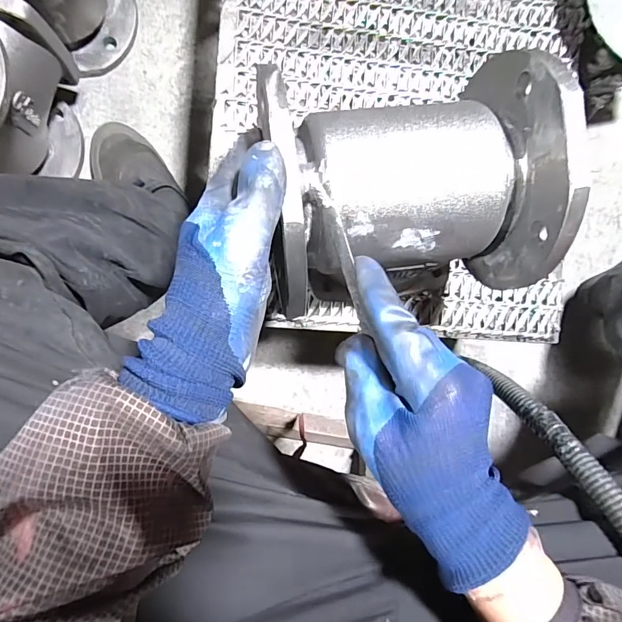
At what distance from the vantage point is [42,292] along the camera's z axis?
0.25 m

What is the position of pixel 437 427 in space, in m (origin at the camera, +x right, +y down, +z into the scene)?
(0.064, 0.058, 0.212)

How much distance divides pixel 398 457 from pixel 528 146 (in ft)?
0.75

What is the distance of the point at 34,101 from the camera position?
49.0 centimetres

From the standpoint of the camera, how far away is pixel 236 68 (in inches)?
16.62

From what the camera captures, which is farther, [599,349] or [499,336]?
[599,349]

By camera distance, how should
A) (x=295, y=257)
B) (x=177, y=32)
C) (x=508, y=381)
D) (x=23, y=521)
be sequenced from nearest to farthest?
(x=23, y=521) < (x=295, y=257) < (x=508, y=381) < (x=177, y=32)

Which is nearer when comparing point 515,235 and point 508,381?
point 515,235

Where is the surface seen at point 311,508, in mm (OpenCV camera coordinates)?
(1, 138, 297)

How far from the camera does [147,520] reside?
19.4cm

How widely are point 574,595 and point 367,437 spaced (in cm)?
14.0

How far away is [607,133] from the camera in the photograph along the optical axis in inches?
27.33

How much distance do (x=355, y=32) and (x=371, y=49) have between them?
2.3 centimetres

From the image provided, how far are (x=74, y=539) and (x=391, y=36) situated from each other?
500mm

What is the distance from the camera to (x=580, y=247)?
2.269 ft

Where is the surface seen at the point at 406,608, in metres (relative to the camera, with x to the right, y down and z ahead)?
(0.060, 0.187, 0.266)

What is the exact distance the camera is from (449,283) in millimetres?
459

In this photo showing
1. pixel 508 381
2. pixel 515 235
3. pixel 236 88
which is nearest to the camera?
pixel 515 235

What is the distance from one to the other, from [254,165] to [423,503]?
0.653 feet

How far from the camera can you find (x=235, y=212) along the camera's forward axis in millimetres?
213

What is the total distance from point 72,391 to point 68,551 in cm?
6.9

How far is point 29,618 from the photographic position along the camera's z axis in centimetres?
18.0
